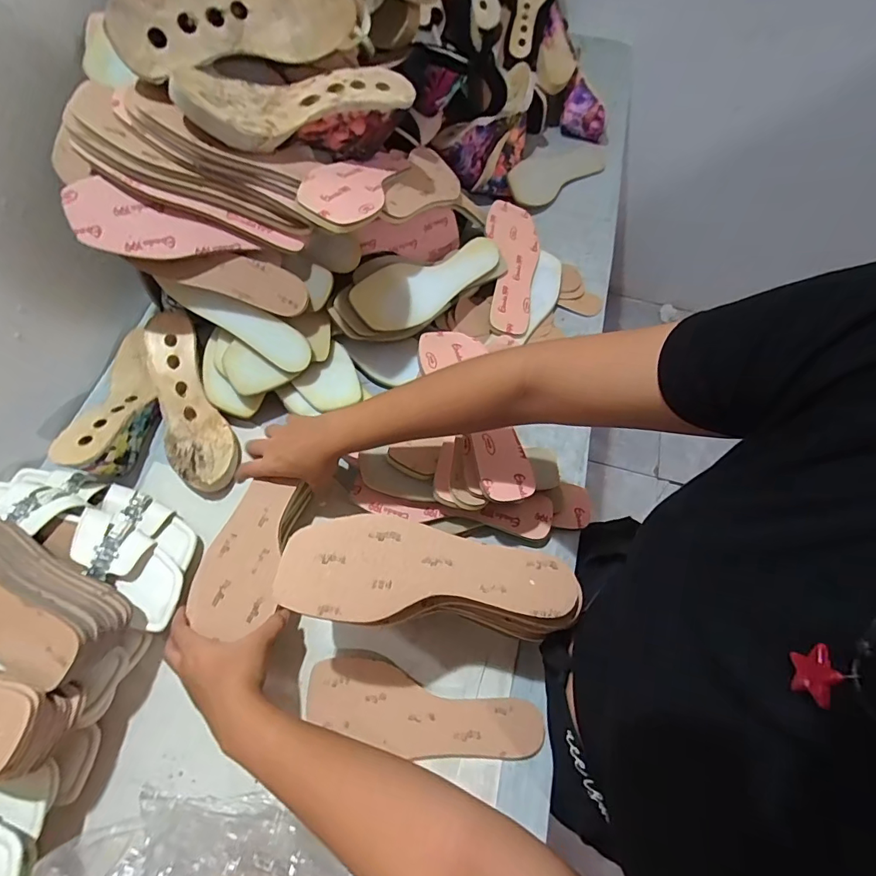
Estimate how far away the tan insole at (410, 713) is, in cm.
47.2
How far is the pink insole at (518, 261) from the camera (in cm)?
71.3
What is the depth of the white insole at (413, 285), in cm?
64.3
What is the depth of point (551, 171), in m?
0.83
